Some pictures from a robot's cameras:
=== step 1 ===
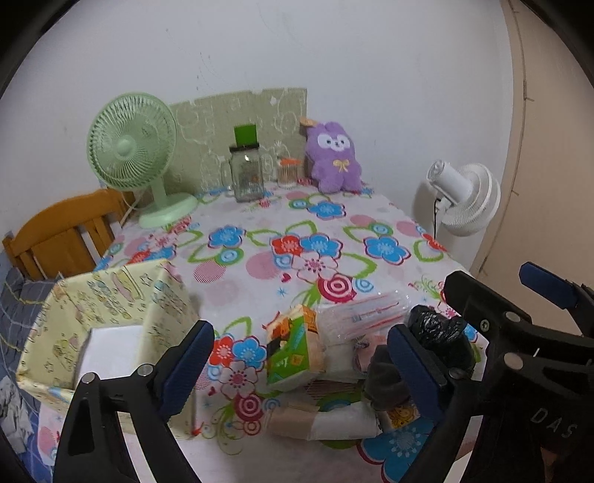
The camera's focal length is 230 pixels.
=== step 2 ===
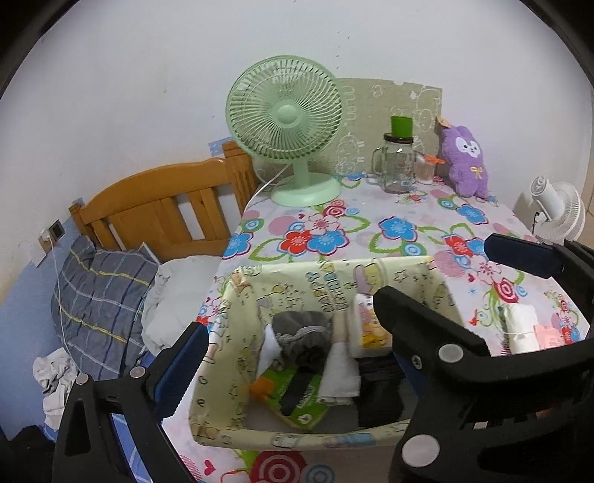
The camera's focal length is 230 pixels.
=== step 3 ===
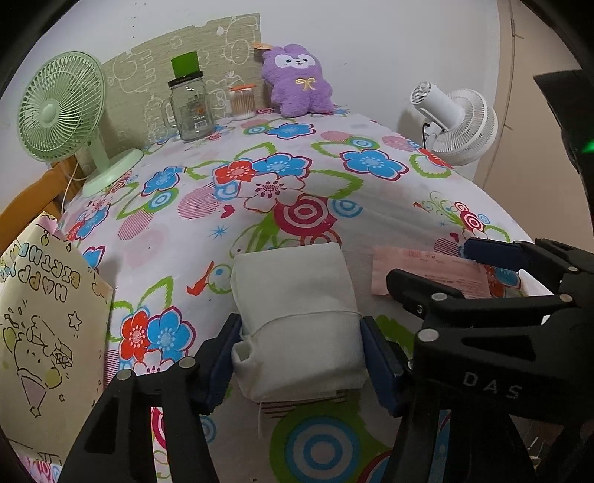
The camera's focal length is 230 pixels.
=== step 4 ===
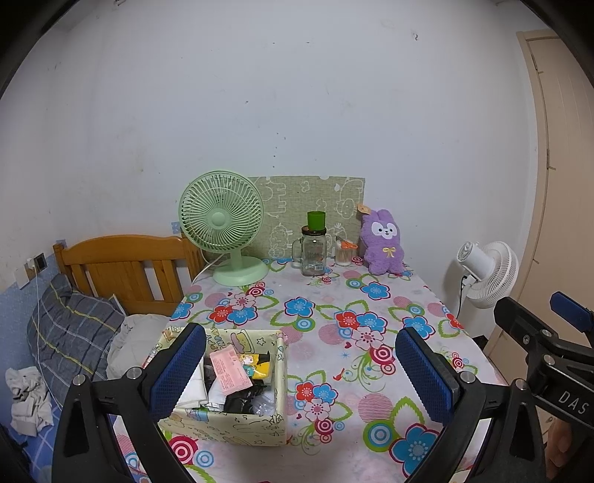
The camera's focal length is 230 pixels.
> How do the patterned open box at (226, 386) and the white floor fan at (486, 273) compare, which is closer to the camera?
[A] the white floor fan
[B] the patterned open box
B
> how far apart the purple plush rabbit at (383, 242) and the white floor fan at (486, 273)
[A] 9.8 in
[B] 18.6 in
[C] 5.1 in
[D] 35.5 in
B
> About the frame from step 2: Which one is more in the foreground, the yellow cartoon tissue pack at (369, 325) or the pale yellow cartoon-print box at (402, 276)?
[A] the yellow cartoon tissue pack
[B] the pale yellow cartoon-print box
A
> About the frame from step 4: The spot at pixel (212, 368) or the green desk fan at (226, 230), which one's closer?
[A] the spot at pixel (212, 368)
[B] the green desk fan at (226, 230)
A
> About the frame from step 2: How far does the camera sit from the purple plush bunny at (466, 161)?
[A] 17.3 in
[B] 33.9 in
A
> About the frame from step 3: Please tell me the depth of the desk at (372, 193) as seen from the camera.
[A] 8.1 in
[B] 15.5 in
A
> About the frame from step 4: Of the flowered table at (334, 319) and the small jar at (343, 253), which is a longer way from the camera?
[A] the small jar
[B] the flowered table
A
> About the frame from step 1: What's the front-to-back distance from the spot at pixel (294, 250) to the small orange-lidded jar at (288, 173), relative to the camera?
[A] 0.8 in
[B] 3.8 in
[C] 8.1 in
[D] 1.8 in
C
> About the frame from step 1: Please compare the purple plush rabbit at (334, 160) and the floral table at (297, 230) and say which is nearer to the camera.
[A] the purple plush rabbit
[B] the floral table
B
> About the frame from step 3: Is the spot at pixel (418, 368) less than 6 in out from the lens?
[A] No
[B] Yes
B
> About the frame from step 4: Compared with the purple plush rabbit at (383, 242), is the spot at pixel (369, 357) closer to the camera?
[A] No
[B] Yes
B
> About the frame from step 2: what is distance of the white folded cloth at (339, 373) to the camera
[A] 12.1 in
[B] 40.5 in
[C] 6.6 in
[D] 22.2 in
C
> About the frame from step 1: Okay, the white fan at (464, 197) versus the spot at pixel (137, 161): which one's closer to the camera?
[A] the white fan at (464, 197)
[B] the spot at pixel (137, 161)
B
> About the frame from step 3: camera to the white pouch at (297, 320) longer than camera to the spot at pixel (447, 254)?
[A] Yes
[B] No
B
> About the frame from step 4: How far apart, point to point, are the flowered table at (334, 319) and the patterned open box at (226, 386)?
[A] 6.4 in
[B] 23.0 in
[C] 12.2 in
C
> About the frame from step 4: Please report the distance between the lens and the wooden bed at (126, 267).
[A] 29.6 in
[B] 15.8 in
A
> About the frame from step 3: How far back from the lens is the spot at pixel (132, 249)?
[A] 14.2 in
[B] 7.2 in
B
